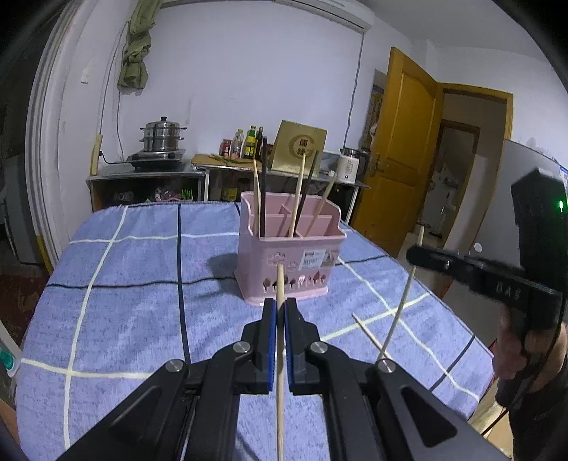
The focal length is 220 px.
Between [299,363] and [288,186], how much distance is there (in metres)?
1.734

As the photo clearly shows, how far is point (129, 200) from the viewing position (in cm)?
109.3

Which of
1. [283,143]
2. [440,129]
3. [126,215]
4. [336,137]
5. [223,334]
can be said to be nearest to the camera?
[223,334]

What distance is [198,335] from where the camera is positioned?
242mm

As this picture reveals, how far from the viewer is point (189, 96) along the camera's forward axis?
1.177 metres

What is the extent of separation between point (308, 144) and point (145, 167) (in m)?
0.959

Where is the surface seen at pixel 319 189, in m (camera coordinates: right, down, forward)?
(0.290, -0.455, 1.637)

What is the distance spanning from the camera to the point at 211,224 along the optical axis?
0.505 metres

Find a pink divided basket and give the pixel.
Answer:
(289,262)

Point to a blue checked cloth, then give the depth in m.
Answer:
(135, 284), 0.284 m

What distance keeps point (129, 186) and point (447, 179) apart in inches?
178.60

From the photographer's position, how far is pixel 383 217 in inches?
69.55

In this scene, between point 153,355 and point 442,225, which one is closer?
point 153,355

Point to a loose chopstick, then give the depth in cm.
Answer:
[369,335], 28.8 cm

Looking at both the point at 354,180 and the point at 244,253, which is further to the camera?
the point at 354,180

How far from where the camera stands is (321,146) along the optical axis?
1221 mm

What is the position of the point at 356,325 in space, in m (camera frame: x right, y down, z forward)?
(0.114, 0.119, 0.307)

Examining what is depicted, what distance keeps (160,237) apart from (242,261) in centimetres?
22.0

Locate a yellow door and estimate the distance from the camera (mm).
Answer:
[394, 156], 1480 mm

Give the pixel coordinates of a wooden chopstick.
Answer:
(280, 355)

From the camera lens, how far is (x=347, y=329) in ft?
0.972

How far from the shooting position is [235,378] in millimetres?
69
